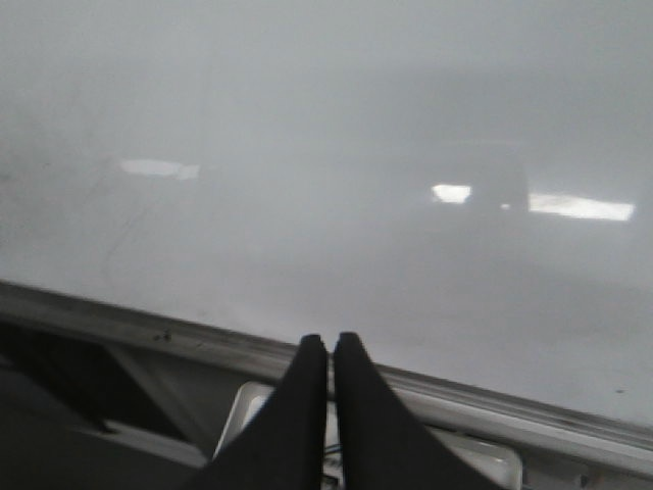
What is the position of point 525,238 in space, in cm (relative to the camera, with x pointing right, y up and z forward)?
(7.8, -0.2, 20.0)

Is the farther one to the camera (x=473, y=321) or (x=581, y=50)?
(x=473, y=321)

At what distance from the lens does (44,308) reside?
274 mm

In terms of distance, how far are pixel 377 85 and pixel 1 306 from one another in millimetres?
239

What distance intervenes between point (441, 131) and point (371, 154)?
0.099ft

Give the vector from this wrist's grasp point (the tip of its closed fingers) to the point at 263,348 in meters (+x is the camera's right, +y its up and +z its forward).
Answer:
(-0.033, -0.023, 0.122)

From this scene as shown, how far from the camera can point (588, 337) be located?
0.198 metres

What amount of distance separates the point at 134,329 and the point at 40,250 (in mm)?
72

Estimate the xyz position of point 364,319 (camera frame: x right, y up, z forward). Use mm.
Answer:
(15, -38, 225)

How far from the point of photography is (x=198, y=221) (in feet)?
0.795

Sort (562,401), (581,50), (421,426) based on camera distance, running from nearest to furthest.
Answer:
1. (421,426)
2. (581,50)
3. (562,401)

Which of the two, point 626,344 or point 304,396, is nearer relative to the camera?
point 304,396

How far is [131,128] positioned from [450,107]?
0.499 ft

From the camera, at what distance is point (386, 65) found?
20.5 centimetres

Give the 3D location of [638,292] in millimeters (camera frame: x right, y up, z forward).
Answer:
(116, -22, 191)

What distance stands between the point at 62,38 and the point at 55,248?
4.26 inches

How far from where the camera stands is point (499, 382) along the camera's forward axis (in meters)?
0.211

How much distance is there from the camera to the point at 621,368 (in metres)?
0.196

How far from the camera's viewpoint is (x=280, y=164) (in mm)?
226

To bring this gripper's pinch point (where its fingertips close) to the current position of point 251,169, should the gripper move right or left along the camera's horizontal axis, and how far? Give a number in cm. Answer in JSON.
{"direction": "left", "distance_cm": 3.7}

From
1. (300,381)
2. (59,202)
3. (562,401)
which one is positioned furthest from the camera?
(59,202)

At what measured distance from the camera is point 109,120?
24.8 centimetres

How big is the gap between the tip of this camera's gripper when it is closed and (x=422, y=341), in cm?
10.9

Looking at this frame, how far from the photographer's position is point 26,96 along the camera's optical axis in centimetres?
26.1

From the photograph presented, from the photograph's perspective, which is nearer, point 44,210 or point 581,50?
point 581,50

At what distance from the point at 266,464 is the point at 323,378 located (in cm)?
3.0

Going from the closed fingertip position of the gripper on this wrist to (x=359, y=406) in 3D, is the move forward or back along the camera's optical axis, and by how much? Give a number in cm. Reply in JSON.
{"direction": "back", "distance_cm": 2.6}
